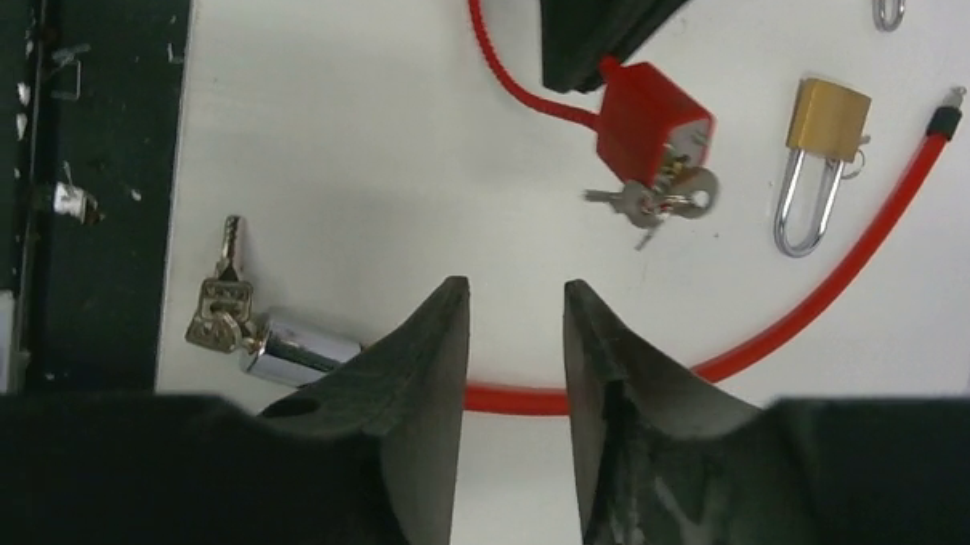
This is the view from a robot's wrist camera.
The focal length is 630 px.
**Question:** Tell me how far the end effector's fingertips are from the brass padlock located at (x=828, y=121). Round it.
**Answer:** 33 cm

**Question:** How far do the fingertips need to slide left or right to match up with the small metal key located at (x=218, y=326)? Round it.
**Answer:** Left: 11 cm

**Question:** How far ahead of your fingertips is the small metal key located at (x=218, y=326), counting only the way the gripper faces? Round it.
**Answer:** 3 cm

